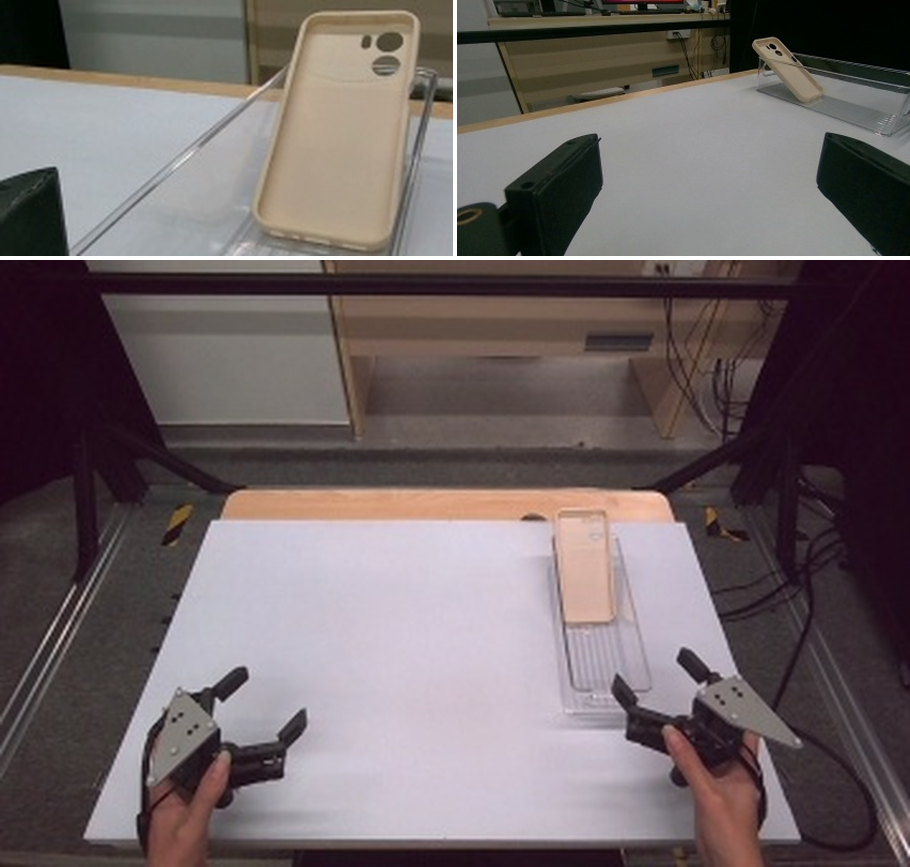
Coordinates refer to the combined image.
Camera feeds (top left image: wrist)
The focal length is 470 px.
What is the direct line distance between the phone case @ x=341, y=130 and pixel x=172, y=44 in inches? -> 58.6
What's the camera depth reading for pixel x=128, y=100 in inches? -> 19.8
depth of pixel x=254, y=211
Measure in inches. -> 10.5
